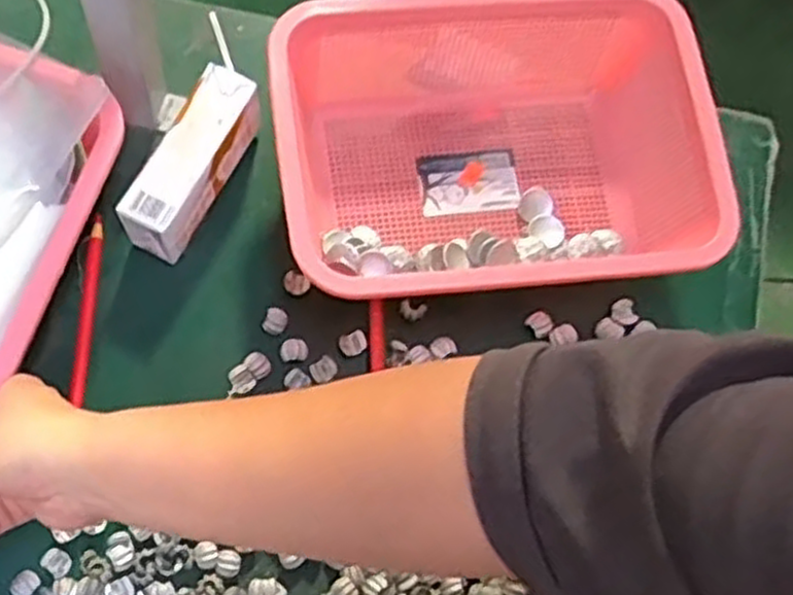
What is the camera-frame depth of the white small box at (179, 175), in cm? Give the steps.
Edge pixels: (245, 76), (140, 249)
Actual size across the line of sight ~ 13.1 cm
Size in pixels = sqrt((245 - 140)**2 + (249 - 76)**2) = 202 px
Focal length ~ 790 px
Distance from the camera = focal length * actual size / size in pixels = 790 * 13.1 / 202 = 51.2 cm
